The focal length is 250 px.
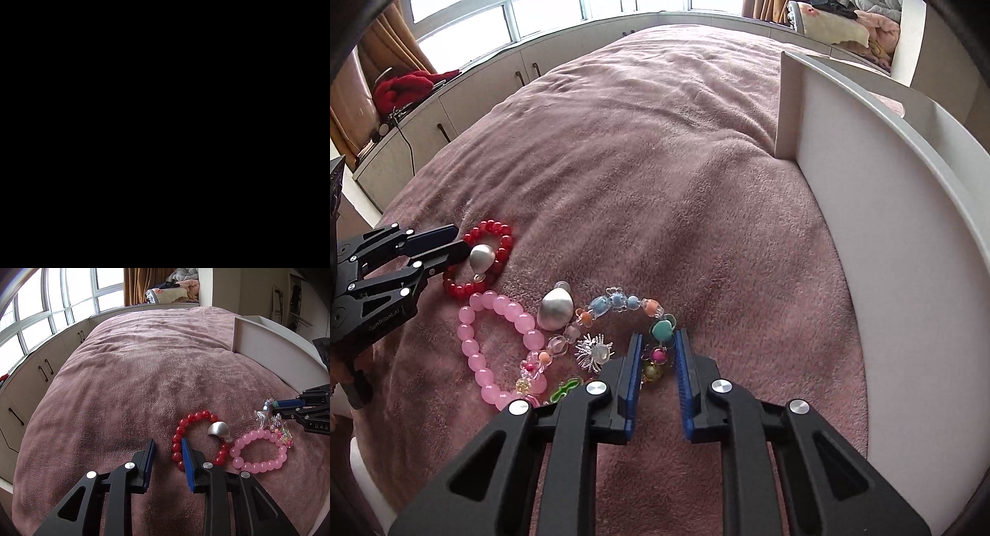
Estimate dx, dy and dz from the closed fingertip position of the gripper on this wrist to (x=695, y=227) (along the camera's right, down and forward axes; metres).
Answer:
(0.019, -0.063, 0.013)

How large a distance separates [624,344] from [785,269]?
94 mm

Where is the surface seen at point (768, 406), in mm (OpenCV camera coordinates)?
(36, 43, 69)

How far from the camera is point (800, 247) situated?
134 mm

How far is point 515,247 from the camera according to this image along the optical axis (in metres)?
0.153

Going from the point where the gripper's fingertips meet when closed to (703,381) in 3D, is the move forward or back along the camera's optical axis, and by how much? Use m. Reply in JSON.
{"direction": "back", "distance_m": 0.048}

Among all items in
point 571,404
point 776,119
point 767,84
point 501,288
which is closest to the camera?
point 571,404

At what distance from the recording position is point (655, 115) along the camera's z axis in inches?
8.14

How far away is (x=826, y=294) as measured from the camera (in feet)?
0.392

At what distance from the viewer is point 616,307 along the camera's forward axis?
12.6 cm

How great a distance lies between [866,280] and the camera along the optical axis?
99 millimetres

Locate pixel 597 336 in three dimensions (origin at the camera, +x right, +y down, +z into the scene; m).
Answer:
(-0.031, 0.031, 0.122)

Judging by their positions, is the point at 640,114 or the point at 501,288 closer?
the point at 501,288

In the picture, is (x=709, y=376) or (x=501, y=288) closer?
(x=709, y=376)

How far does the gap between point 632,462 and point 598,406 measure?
0.049 metres

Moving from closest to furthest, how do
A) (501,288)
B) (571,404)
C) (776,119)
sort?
1. (571,404)
2. (501,288)
3. (776,119)

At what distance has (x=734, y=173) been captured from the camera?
0.533 feet

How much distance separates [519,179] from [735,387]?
214mm

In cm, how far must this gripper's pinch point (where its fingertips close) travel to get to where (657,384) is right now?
2.5

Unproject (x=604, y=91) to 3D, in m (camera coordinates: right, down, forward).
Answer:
(-0.066, -0.218, 0.241)

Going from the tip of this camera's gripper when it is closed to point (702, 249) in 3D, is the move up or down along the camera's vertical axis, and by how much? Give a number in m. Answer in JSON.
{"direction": "up", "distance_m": 0.050}

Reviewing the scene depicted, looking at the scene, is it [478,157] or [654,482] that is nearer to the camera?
[654,482]

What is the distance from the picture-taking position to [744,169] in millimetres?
166

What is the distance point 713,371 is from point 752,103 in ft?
0.843

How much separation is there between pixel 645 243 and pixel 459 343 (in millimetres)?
140

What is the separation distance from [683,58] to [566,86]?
0.608 ft

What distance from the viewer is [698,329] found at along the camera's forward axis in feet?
0.386
